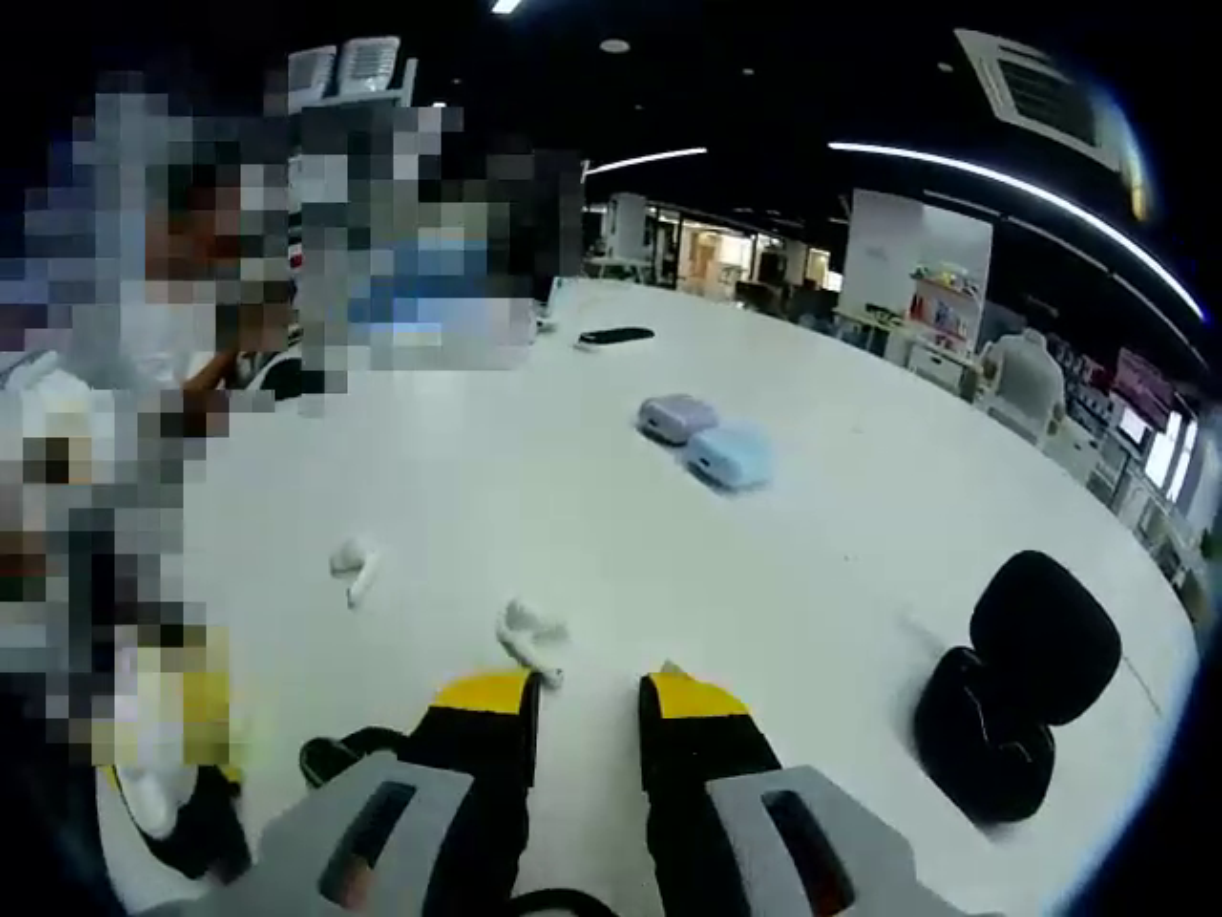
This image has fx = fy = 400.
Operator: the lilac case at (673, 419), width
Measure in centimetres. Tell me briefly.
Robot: In reality, the lilac case at (673, 419) is 5.5 cm wide.
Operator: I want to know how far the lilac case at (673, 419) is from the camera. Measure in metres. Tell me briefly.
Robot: The lilac case at (673, 419) sits 0.262 m from the camera.
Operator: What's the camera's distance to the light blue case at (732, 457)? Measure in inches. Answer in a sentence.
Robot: The depth of the light blue case at (732, 457) is 8.7 in.
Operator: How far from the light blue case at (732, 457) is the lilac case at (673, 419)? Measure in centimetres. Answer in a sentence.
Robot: The estimated distance from the light blue case at (732, 457) to the lilac case at (673, 419) is 5.7 cm.
